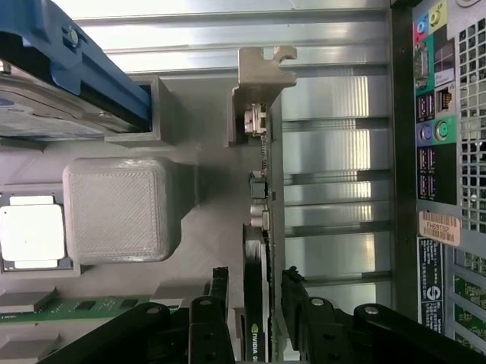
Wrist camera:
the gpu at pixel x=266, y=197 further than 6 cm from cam yes
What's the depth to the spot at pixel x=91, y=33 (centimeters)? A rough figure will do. 22 cm from the camera.
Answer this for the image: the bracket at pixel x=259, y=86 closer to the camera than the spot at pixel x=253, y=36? yes
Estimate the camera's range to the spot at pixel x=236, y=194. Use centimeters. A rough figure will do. It's about 22 cm away.
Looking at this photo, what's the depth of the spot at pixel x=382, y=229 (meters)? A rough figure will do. Its depth is about 0.23 m.
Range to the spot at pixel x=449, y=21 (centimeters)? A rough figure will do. Its depth is about 17 cm.
